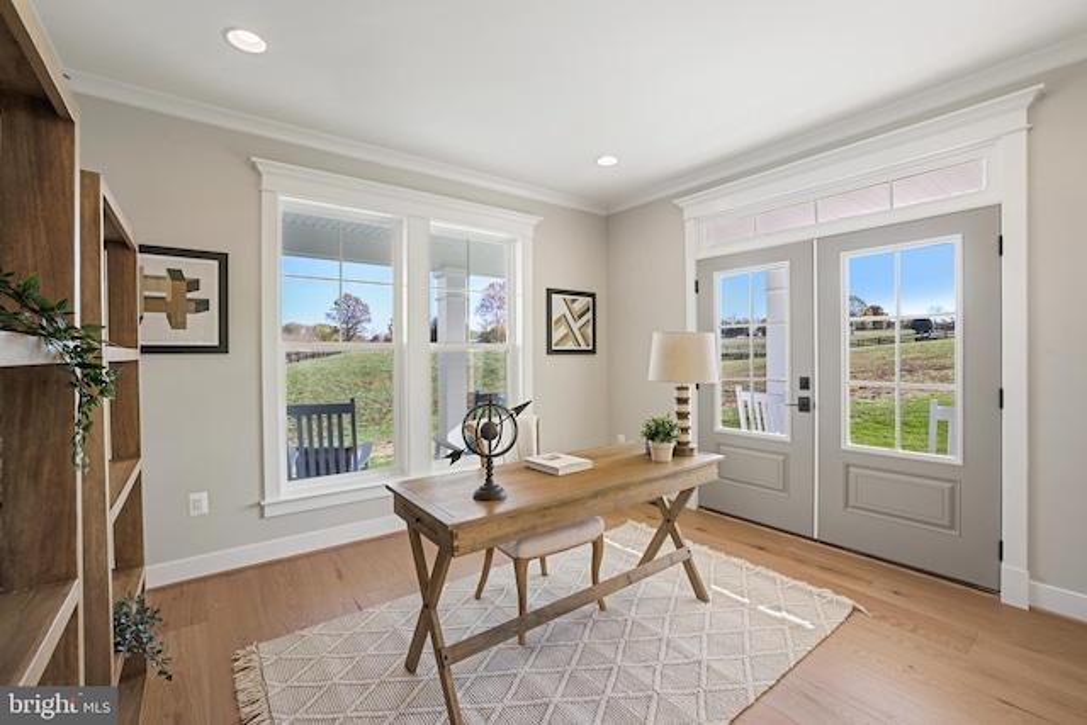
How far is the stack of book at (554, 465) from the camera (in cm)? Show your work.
Opposite edges: (524, 459), (592, 467)
Real size ≈ 31.3 cm
Apparent size = √((592 - 524)² + (467 - 459)²) = 68 px
Focal length ≈ 490 px
Distance = focal length · real size / apparent size = 490 · 31.3 / 68 = 225.5 cm
